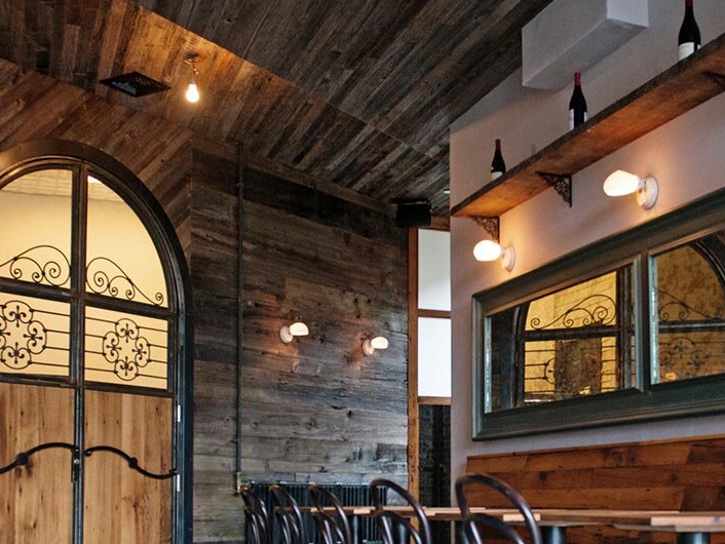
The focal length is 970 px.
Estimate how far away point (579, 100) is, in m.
5.223
